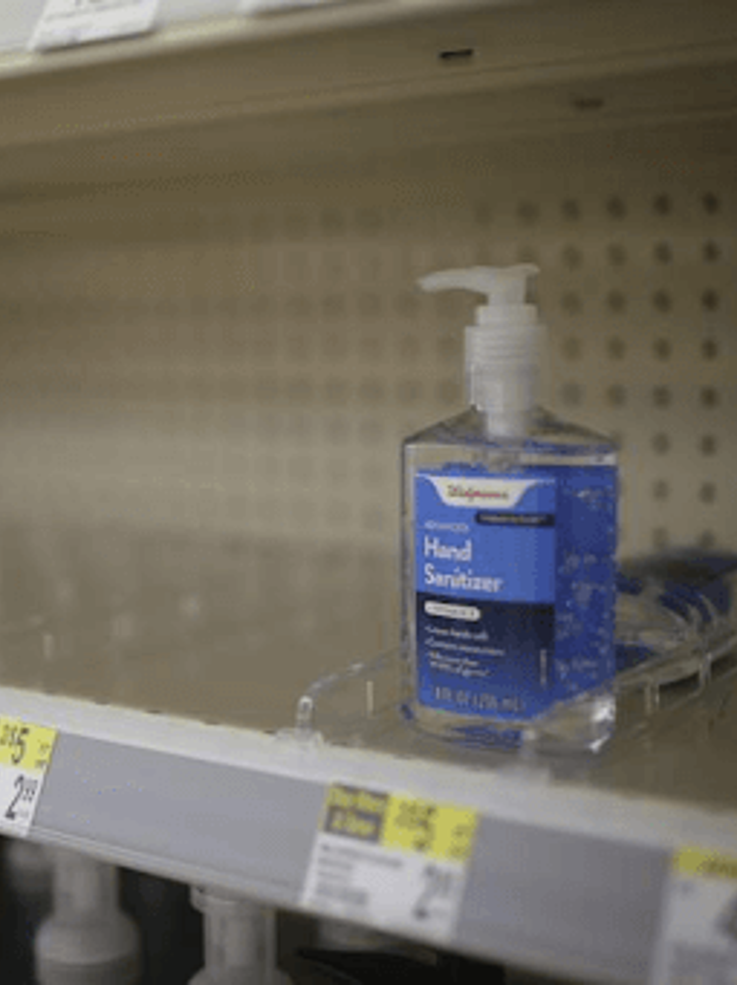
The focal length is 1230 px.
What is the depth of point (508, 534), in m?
0.621
